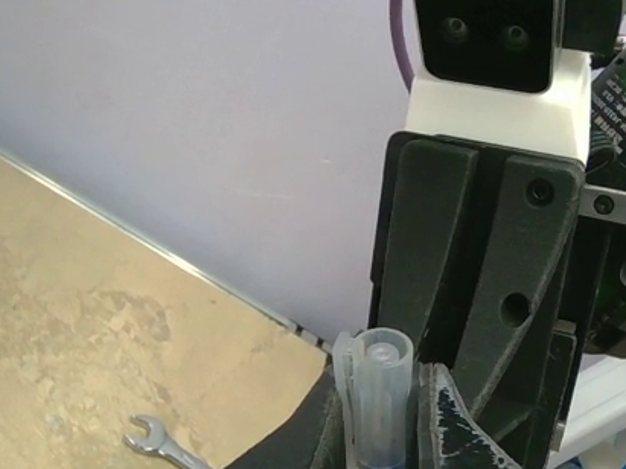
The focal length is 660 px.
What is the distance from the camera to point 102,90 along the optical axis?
2.367 feet

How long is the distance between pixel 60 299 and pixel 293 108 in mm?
284

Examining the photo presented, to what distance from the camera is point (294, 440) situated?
0.336 ft

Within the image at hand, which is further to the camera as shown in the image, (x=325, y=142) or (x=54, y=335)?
(x=325, y=142)

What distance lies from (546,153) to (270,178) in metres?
0.564

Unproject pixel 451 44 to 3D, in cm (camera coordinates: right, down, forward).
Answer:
(4.1, -5.6, 19.2)

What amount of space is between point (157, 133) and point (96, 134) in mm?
66

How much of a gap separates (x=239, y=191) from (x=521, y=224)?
594 mm

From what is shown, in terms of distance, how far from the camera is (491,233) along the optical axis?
0.172 meters

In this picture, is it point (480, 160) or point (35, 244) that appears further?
point (35, 244)

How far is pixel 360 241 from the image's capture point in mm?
752

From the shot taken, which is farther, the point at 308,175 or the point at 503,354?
the point at 308,175

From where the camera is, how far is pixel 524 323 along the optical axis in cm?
16.3

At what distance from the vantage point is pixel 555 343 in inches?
7.45

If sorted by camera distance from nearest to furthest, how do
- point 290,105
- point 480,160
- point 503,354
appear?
point 503,354, point 480,160, point 290,105

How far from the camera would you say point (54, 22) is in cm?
69.7

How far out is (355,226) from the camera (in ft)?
2.441

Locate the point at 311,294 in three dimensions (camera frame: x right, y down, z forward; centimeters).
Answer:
(0.2, 7.3, 79.6)

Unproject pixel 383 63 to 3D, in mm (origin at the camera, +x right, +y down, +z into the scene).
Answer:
(72, -169, 654)

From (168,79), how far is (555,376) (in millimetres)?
591

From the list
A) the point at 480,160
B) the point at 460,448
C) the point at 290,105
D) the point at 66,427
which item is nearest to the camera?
the point at 460,448

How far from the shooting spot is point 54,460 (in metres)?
0.496

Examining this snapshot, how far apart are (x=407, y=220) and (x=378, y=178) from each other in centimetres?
53.7
